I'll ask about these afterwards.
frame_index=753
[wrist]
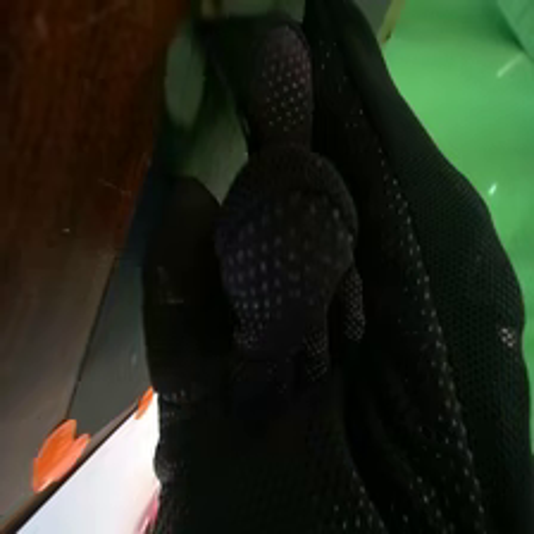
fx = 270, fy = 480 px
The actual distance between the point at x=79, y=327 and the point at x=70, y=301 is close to 0.010 m.
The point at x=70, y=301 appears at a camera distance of 0.080 m.
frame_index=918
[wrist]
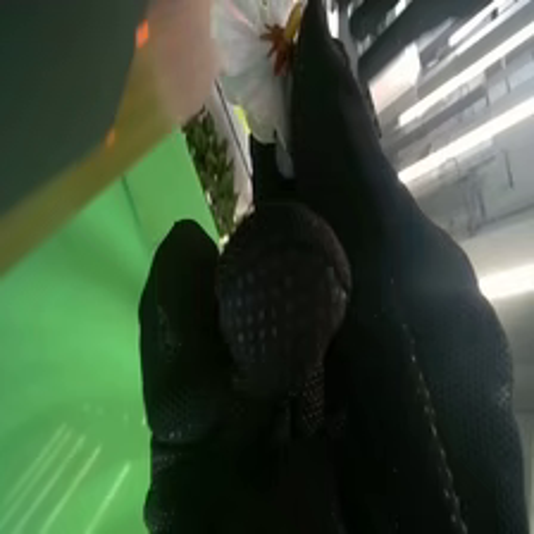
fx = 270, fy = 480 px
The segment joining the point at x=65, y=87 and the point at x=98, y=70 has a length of 0.029 m.
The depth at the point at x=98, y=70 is 0.229 m.
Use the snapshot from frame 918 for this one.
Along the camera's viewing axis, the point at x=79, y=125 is 0.259 m out.
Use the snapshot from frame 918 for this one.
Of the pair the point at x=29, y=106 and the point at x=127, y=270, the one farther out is the point at x=127, y=270.
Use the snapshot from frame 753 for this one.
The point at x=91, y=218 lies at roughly 0.074 m from the camera.
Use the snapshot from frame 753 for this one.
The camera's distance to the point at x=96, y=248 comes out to 0.080 m.
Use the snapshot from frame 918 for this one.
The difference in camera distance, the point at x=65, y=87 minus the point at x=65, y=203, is -0.149 m.
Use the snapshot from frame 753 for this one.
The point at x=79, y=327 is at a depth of 0.088 m.
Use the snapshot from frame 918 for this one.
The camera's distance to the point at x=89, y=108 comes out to 0.254 m.
